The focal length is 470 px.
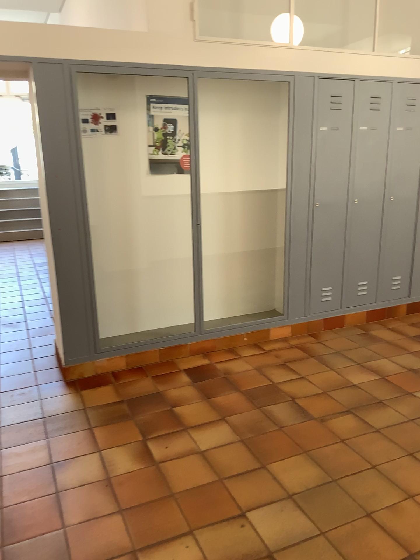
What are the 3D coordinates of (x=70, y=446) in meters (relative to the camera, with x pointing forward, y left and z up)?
(2.63, 0.79, -0.97)

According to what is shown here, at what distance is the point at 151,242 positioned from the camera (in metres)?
3.87

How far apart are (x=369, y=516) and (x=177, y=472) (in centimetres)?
94

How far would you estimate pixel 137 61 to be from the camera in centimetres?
310

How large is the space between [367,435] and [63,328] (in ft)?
7.09

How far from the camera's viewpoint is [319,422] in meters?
2.83

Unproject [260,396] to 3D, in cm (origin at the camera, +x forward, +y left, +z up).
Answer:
(315, -35, -82)

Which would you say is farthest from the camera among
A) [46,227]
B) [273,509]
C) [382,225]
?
[382,225]

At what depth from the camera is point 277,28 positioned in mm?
3539

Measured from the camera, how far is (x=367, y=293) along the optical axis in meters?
4.48

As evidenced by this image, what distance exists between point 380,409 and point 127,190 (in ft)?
7.93

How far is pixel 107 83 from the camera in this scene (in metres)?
3.43

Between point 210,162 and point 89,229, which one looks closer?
point 89,229

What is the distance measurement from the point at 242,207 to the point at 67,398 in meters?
2.15

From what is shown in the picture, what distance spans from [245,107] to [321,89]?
63cm

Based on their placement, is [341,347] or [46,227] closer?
[46,227]

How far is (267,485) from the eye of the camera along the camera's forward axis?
2.29 m

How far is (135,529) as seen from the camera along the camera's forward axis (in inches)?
80.1

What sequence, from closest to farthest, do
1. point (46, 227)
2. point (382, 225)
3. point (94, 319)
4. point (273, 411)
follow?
1. point (273, 411)
2. point (46, 227)
3. point (94, 319)
4. point (382, 225)

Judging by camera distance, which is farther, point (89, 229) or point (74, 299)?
point (89, 229)

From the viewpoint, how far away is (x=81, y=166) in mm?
3152

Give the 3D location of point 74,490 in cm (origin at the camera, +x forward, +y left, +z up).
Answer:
(229, 66, -106)

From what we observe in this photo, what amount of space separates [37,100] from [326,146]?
228 cm
